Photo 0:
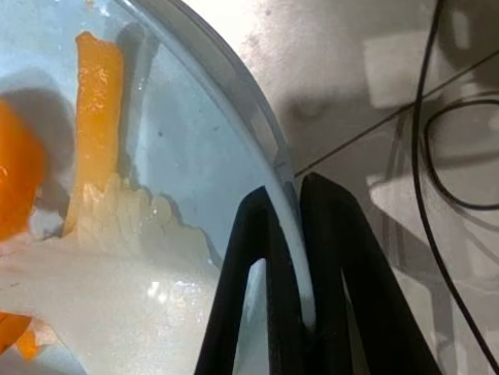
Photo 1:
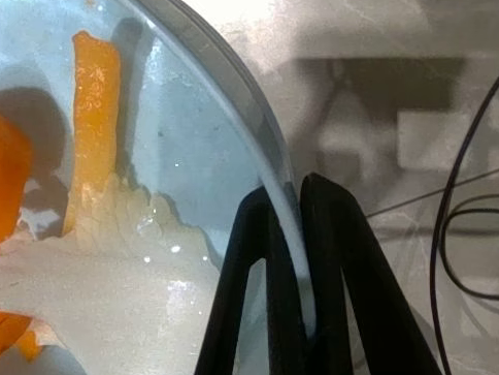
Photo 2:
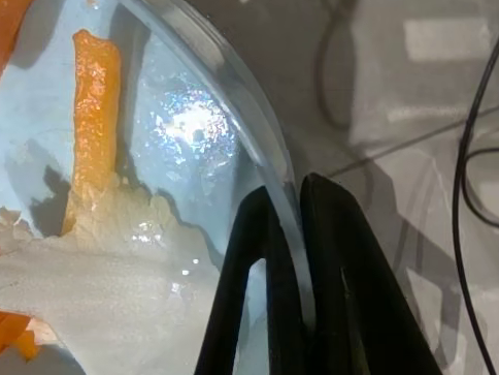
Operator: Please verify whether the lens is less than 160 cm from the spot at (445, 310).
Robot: yes
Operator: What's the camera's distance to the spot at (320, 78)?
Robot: 59.5 cm
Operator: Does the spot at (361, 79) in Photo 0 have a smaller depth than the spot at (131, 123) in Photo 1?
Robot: no
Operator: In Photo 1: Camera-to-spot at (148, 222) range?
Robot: 13.6 cm
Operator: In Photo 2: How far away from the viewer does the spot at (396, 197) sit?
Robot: 65.4 cm
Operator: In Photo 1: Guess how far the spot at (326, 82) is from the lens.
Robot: 65.1 cm
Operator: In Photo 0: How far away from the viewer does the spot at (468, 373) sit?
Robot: 72.2 cm
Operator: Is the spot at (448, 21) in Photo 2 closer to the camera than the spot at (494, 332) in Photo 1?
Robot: yes
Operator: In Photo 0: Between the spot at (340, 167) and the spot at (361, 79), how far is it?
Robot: 8.9 cm
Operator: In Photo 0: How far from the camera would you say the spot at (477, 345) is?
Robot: 71.2 cm
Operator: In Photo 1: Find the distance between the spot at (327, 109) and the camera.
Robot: 65.9 cm
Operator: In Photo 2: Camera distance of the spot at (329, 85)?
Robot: 59.7 cm
